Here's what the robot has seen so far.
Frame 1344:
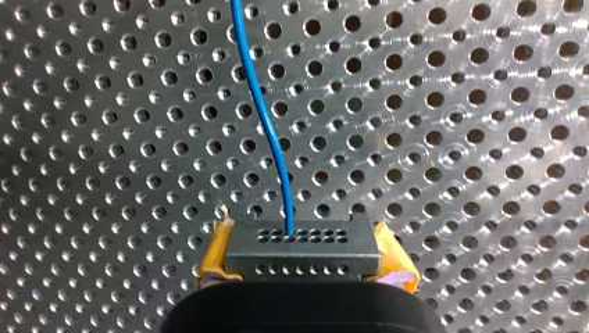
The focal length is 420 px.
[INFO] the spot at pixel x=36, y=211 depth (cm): 27.0
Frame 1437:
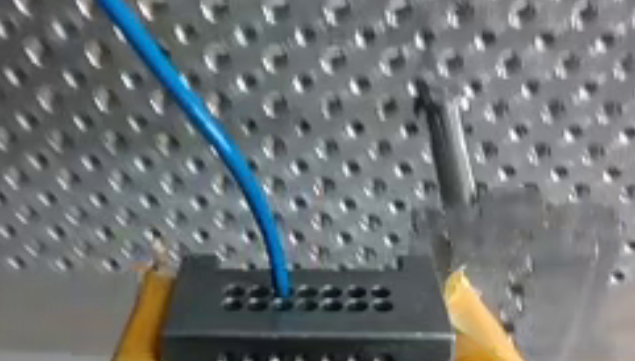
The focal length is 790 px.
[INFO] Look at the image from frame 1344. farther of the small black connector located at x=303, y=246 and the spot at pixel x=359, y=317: small black connector located at x=303, y=246
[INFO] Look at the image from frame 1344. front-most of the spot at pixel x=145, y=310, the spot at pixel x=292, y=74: spot at pixel x=292, y=74
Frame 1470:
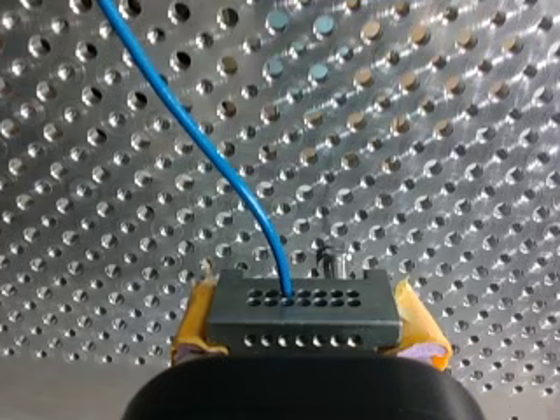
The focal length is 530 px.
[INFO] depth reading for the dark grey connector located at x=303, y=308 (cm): 12.3
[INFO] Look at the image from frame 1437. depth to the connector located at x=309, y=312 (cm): 12.3
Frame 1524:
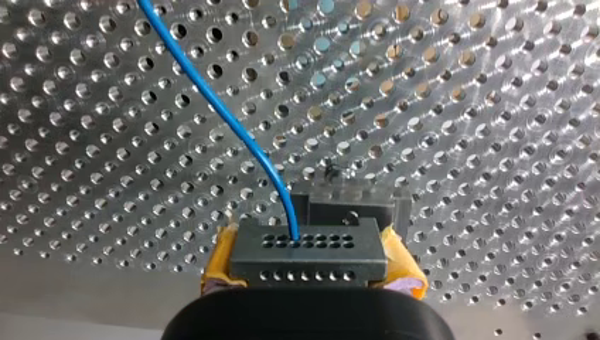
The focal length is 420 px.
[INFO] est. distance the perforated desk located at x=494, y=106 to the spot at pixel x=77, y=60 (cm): 24.7
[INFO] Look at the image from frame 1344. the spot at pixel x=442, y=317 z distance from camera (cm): 25.0
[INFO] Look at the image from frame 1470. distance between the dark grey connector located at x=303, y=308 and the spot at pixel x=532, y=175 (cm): 18.3
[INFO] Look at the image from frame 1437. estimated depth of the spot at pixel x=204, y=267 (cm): 13.4
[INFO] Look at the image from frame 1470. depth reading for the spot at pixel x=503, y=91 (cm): 23.6
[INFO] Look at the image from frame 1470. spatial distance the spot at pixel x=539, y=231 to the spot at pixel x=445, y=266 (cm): 5.1
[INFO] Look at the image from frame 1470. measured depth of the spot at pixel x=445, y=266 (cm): 29.0
